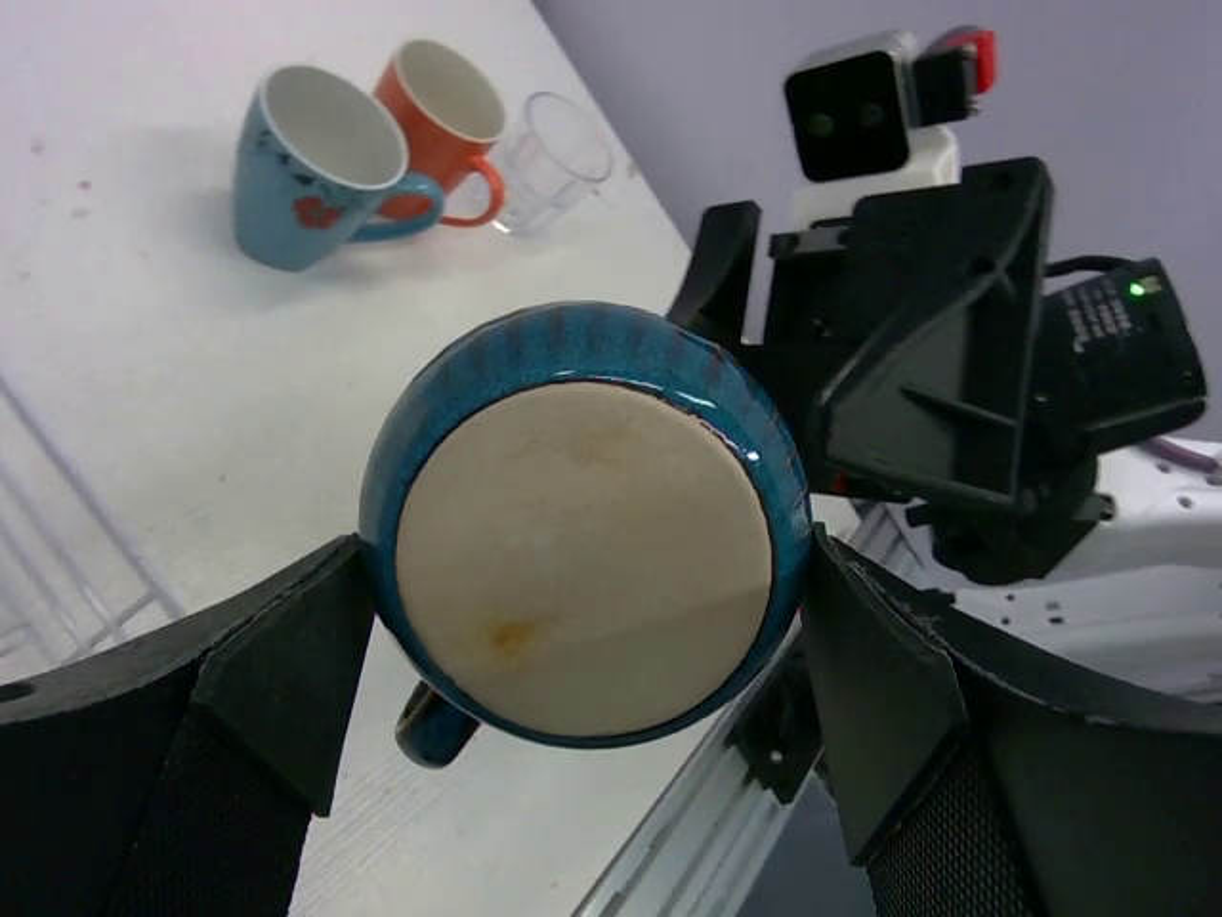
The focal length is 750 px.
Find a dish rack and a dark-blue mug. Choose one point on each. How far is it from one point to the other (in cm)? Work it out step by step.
Dish rack: pixel (79, 593), depth ≈ 33.2 cm
Dark-blue mug: pixel (587, 505), depth ≈ 11.6 cm
Difference across the image ≈ 24.5 cm
Depth difference = 33.2 − 11.6 = 21.6 cm
Straight-line distance = √(difference across the image² + depth difference²) = √(24.5² + 21.6²) = 32.7 cm
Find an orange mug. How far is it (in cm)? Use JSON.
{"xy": [440, 96], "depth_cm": 51.3}
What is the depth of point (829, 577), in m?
0.121
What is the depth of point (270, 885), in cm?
10.3
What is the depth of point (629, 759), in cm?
48.8
